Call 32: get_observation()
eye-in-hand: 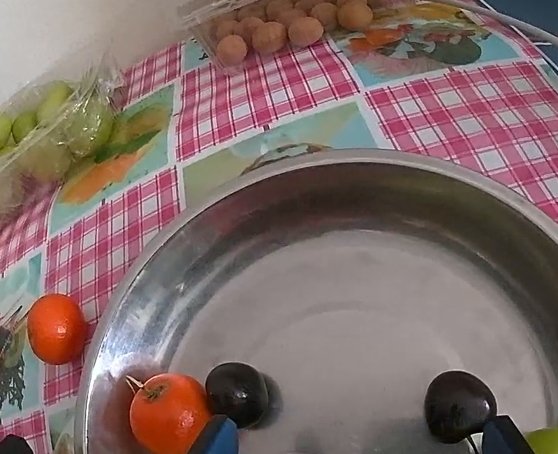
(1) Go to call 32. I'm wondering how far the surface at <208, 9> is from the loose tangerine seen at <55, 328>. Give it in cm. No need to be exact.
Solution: About 21 cm
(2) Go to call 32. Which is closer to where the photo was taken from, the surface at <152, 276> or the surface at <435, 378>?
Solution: The surface at <435, 378>
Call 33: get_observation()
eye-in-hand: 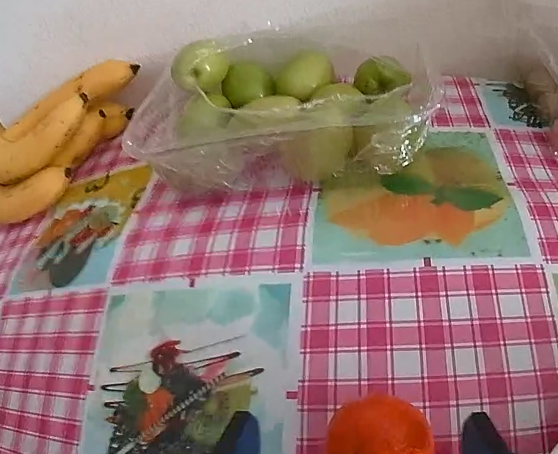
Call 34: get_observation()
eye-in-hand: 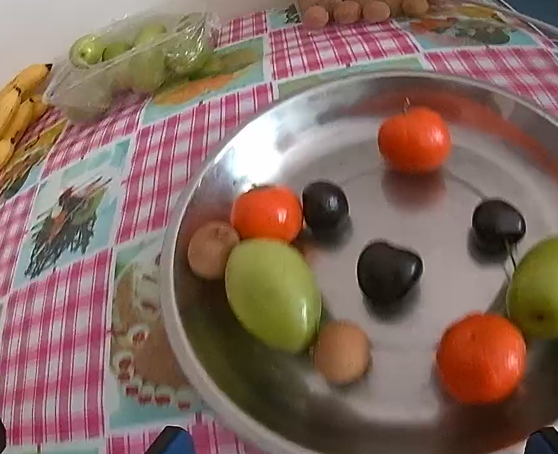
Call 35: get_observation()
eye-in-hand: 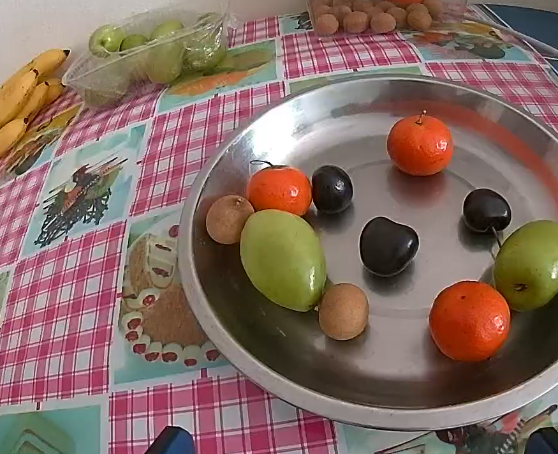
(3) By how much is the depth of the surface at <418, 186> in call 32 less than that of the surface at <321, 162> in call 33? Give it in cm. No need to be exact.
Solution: 5 cm
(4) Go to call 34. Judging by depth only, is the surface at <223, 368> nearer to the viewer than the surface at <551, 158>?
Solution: Yes
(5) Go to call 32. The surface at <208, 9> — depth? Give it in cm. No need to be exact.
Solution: About 23 cm
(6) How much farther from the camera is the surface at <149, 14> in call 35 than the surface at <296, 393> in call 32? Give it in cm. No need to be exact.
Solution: 27 cm
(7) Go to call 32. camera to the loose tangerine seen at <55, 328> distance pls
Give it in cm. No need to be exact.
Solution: About 18 cm
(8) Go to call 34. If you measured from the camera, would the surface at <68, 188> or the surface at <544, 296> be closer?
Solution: The surface at <544, 296>
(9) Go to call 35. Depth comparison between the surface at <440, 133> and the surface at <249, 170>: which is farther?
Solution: The surface at <249, 170>
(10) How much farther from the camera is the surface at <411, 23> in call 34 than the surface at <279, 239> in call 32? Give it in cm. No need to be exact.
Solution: 15 cm
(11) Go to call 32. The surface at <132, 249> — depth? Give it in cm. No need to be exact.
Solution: About 23 cm
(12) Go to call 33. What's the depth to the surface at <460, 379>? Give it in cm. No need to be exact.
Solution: About 14 cm
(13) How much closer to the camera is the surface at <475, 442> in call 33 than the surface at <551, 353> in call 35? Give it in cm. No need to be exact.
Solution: 5 cm
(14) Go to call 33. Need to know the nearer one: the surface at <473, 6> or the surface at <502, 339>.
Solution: The surface at <502, 339>
